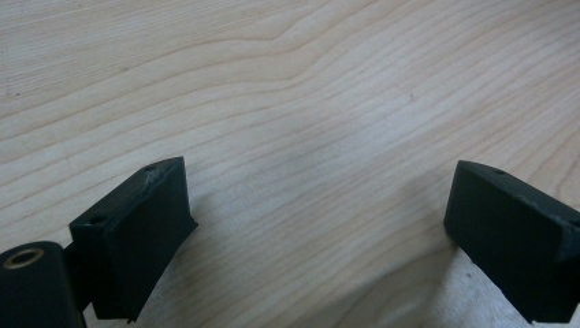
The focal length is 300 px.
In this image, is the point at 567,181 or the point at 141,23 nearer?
the point at 567,181

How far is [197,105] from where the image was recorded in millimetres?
120

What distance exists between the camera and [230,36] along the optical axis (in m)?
0.137

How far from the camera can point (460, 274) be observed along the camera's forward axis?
92 millimetres

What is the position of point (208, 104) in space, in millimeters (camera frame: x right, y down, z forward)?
(-33, -24, 120)

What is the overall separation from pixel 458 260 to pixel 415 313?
2.3 cm

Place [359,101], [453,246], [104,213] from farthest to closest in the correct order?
[359,101] → [453,246] → [104,213]

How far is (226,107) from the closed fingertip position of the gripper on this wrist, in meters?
0.047

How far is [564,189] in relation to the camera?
105 millimetres

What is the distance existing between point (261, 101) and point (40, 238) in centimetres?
9.0

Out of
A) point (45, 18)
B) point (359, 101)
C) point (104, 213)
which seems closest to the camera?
point (104, 213)

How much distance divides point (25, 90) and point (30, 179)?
0.044 m

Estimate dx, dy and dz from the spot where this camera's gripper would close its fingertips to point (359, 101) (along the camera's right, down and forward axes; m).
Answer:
(0.019, -0.033, 0.008)

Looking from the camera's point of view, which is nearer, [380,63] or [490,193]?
[490,193]

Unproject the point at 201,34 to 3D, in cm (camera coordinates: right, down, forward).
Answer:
(-4.1, -6.0, 13.8)

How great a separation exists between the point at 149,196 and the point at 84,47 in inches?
4.21

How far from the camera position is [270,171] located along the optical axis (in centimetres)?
10.8

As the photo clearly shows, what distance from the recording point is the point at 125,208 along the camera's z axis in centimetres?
6.3

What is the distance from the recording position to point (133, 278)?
6.4 centimetres

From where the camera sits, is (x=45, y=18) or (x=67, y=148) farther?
(x=45, y=18)

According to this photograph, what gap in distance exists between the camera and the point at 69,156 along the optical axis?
110 millimetres

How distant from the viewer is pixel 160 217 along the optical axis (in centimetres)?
7.5

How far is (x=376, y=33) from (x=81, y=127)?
5.24 inches

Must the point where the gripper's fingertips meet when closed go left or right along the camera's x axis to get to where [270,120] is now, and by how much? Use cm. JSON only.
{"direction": "left", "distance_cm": 1.7}

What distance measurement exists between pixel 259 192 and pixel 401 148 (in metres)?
0.056

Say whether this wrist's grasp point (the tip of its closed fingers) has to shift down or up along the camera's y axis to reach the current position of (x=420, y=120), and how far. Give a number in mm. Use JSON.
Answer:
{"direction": "up", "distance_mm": 25}

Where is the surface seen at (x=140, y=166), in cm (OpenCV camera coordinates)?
(-5.5, 0.1, 10.8)
